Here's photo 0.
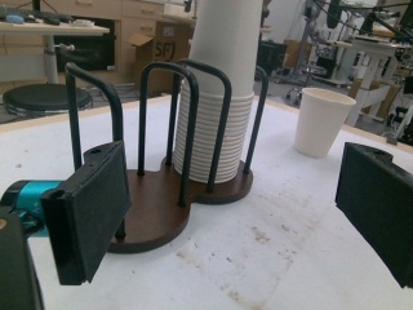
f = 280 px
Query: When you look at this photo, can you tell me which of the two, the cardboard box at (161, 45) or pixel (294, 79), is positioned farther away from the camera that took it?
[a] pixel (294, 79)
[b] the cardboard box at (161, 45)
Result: [a] pixel (294, 79)
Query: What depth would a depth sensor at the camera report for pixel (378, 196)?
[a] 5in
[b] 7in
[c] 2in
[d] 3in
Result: [d] 3in
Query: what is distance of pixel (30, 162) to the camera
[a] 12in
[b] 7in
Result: [a] 12in
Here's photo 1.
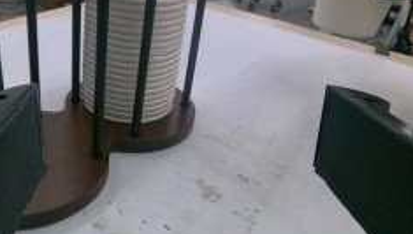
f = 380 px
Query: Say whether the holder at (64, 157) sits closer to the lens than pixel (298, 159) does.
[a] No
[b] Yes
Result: [b] Yes
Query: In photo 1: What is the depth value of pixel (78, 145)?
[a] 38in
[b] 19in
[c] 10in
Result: [c] 10in
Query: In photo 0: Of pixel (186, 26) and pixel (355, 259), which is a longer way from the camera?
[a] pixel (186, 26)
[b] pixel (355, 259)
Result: [a] pixel (186, 26)
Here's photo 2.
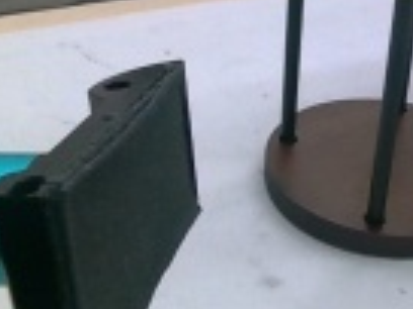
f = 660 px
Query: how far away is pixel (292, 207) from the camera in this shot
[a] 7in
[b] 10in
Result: [b] 10in
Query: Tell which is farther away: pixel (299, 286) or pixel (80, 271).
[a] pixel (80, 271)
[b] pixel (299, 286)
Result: [b] pixel (299, 286)
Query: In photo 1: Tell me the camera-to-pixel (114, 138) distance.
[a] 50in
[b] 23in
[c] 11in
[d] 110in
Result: [c] 11in
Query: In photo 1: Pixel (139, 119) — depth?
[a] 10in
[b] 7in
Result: [a] 10in
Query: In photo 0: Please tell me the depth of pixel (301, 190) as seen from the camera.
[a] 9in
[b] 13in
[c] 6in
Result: [b] 13in
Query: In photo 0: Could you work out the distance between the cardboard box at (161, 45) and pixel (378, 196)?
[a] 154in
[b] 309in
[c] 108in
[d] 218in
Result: [c] 108in
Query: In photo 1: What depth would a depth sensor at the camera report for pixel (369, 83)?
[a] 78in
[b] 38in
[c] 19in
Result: [c] 19in
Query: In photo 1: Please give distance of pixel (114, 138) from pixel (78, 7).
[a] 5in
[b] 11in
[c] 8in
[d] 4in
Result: [d] 4in
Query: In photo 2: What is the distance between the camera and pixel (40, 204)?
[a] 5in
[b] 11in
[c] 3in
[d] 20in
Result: [c] 3in
